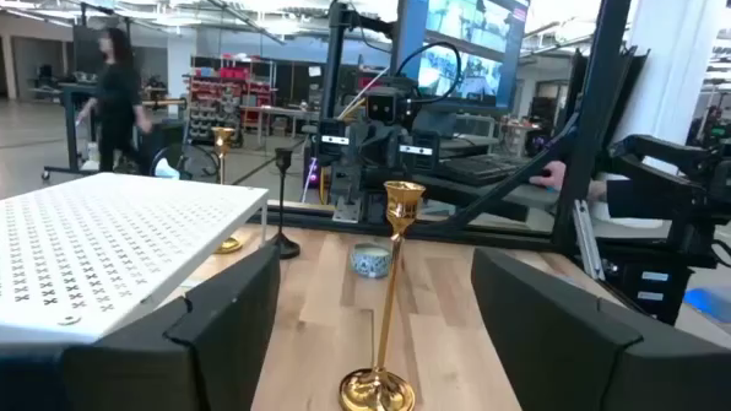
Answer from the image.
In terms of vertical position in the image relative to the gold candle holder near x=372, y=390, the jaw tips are further up.
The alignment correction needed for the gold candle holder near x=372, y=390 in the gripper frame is 1.5 centimeters right and 22.9 centimeters down.
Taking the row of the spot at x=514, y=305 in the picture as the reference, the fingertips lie above it.
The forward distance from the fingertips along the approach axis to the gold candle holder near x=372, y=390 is 17.5 centimeters.
